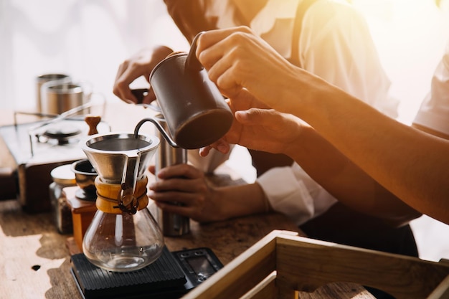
How far is the glass jar from me, looking through this camera? Roughly is fine.

1.5 meters

What is the length of the glass jar at its widest or tallest, whichever is longer? Roughly is fine.

0.1 meters

Based on this photo, what's the distance between the metal canister seen at <163, 161> and the glass jar seen at <61, 198>? Roughly is fine.

0.2 meters

Before the grasp: does the metal pour-over kettle fit within a 0.03 meters grip aperture? (yes/no)

no

Does the width of the metal canister seen at <163, 161> exceed 0.1 meters? (yes/no)

no

between the chemex-style carafe seen at <121, 203> and the metal canister seen at <163, 161> which is further from camera

the metal canister

